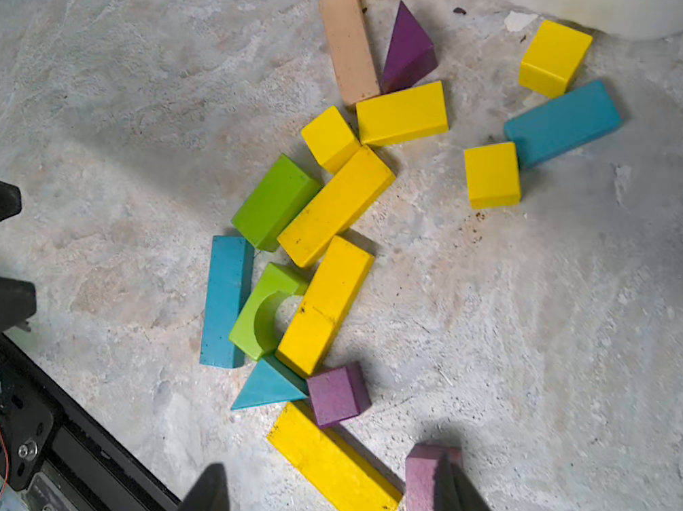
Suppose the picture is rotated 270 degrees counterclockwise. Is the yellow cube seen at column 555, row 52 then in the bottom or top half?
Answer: bottom
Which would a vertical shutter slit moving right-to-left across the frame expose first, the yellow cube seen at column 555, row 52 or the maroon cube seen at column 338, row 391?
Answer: the yellow cube
